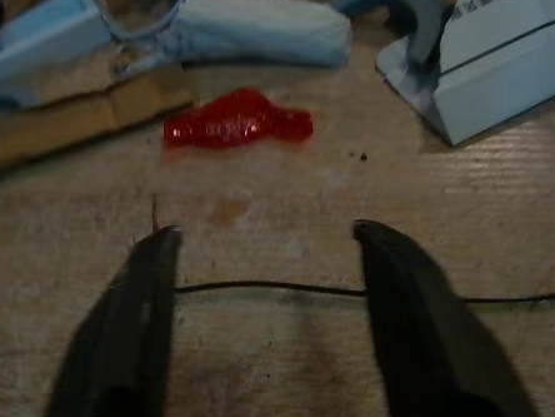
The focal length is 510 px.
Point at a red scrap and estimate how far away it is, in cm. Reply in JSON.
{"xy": [238, 119], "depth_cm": 20.8}
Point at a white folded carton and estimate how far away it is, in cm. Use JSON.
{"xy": [510, 46], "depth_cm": 18.2}
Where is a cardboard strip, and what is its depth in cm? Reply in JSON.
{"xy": [18, 137], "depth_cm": 22.2}
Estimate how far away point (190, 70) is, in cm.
23.6
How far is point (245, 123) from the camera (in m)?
0.21
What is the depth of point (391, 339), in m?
0.09
